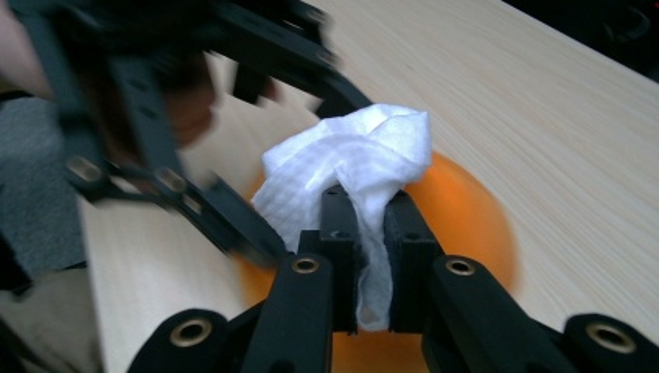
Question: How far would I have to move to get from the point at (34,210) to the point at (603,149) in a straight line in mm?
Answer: 1334 mm.

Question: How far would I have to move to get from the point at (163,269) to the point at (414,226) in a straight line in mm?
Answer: 199 mm.

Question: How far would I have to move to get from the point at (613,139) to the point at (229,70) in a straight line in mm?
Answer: 398 mm.

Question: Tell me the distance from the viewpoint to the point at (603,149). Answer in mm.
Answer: 320 mm.

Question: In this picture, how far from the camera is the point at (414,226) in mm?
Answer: 77 mm.

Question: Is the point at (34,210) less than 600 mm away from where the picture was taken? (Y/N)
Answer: N.

